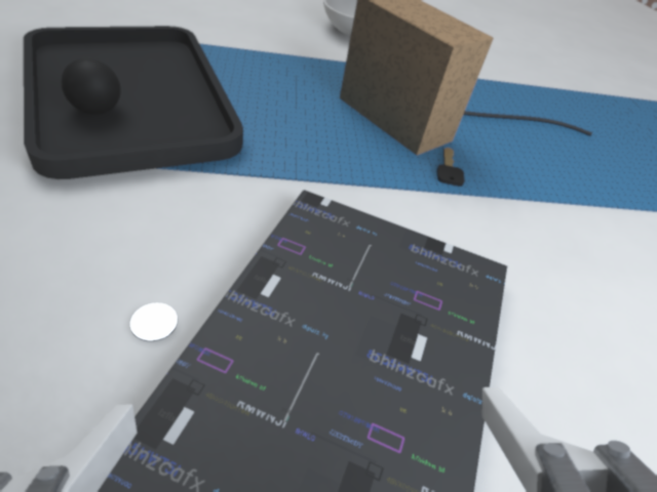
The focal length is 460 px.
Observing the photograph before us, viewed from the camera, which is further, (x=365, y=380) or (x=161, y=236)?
(x=161, y=236)

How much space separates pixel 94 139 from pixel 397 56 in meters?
0.237

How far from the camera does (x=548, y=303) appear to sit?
0.968ft

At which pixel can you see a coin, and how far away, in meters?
[154, 322], 0.241 meters

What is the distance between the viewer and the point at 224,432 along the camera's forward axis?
195mm

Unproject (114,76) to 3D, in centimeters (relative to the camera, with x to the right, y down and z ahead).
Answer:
(-15.9, -12.6, 34.2)

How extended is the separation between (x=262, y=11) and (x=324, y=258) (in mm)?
421

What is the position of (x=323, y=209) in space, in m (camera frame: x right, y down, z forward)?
(-0.003, -0.024, 0.304)

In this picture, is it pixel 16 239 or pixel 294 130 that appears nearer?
pixel 16 239

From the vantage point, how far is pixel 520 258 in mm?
321

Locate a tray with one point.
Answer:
(144, 113)

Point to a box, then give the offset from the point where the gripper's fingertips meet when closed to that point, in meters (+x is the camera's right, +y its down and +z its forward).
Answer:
(412, 70), offset (0.071, -0.188, 0.214)

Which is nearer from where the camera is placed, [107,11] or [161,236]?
[161,236]

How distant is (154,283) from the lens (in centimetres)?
26.0

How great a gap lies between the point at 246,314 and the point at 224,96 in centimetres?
21.5

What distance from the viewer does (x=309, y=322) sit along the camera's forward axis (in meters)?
0.240

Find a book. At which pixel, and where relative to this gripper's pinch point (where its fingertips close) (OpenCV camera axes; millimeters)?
(329, 368), offset (7, 8, 80)

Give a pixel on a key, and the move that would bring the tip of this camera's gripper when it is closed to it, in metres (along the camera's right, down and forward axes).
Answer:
(450, 171), offset (0.105, -0.112, 0.230)

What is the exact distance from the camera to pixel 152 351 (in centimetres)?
23.1

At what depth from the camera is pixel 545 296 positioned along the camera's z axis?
29.9 cm

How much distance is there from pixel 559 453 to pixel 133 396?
0.181 meters

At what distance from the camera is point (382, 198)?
13.57 inches
